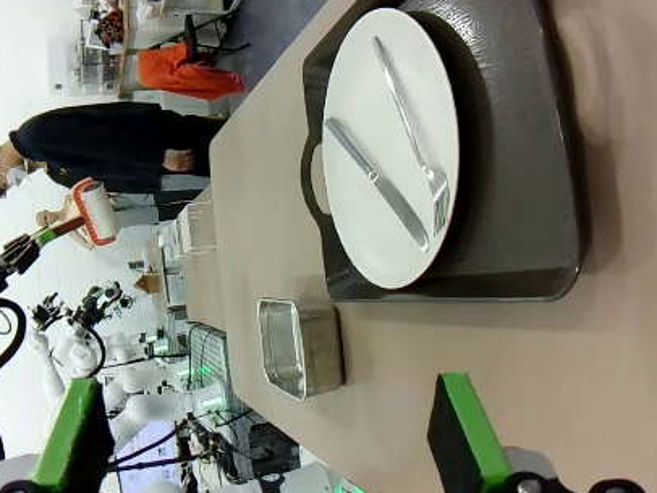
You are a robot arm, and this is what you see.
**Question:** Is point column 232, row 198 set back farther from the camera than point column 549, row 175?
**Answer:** Yes

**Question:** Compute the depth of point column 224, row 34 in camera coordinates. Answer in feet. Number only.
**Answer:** 13.8

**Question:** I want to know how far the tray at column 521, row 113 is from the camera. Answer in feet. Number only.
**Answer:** 1.3

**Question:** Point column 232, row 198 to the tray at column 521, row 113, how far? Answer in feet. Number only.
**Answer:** 2.8

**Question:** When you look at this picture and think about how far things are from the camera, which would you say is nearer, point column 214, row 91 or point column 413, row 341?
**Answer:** point column 413, row 341

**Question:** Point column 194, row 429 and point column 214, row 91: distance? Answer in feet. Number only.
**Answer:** 8.4

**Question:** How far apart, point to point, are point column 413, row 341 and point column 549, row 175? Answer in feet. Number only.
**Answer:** 0.8

